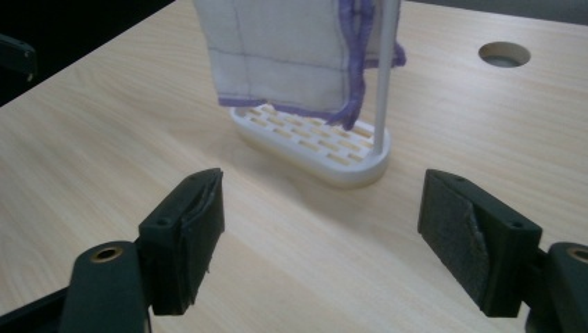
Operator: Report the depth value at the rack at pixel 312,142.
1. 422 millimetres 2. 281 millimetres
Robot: 2. 281 millimetres
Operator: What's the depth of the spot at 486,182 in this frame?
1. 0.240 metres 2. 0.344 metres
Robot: 1. 0.240 metres
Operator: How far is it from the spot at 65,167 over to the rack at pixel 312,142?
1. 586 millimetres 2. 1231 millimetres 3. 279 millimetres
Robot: 3. 279 millimetres
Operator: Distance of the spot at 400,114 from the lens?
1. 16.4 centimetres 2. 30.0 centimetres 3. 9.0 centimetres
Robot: 2. 30.0 centimetres
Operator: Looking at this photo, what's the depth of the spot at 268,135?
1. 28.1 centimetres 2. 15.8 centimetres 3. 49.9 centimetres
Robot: 1. 28.1 centimetres
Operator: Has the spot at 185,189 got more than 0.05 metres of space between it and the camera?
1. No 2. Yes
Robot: 2. Yes
